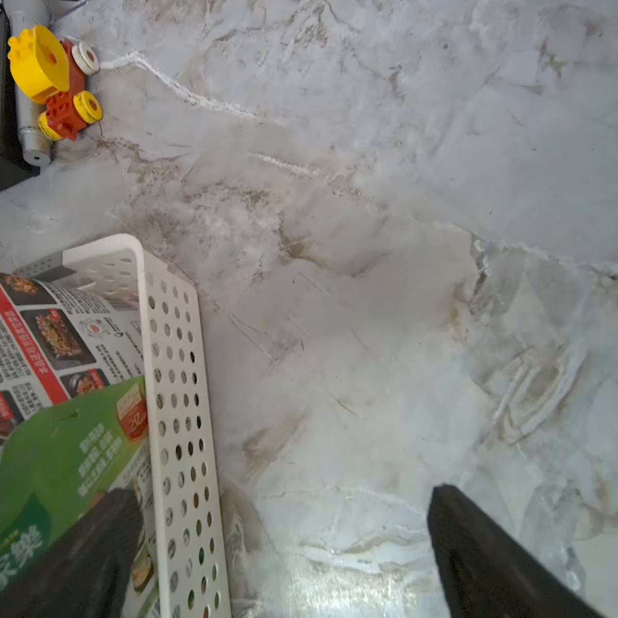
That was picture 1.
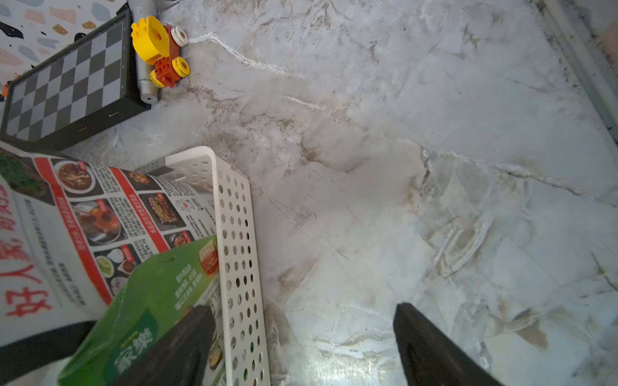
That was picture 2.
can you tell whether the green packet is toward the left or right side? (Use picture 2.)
Left
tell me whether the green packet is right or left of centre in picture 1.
Left
